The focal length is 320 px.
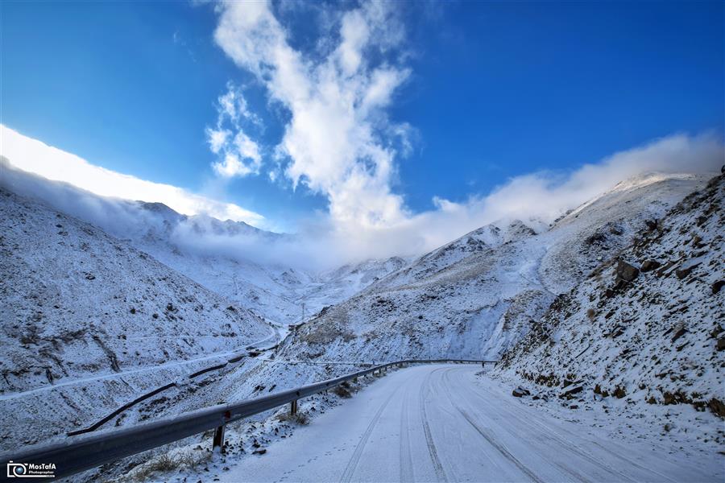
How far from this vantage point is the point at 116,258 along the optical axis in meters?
65.2

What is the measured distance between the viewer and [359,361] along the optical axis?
46.5 metres

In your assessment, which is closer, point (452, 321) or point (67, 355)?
point (67, 355)

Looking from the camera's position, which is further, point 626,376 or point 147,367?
point 147,367

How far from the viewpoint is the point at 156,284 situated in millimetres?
66312

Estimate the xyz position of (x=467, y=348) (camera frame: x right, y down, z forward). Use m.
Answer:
(16.44, 16.81, 49.25)

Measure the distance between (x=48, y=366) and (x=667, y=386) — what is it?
166ft

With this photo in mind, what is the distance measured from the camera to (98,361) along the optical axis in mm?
39781

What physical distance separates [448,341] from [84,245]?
71.2m

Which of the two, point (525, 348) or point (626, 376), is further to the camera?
point (525, 348)

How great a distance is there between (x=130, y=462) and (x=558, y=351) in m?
23.6

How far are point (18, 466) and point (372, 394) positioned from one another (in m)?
14.2

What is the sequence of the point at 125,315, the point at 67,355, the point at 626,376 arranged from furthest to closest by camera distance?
the point at 125,315 → the point at 67,355 → the point at 626,376

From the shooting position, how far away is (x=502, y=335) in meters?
48.5

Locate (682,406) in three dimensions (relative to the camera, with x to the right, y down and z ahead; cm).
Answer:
(775, 400, 762)

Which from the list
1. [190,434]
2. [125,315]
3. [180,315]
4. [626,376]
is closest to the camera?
[190,434]

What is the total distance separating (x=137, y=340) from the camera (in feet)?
156

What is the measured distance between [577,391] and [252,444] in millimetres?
11248

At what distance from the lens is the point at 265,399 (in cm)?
800

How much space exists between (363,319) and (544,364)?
149 ft

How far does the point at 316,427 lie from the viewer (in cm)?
852

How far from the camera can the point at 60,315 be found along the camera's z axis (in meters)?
43.2

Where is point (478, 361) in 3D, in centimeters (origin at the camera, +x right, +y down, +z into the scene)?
(1593, 1648, 4341)
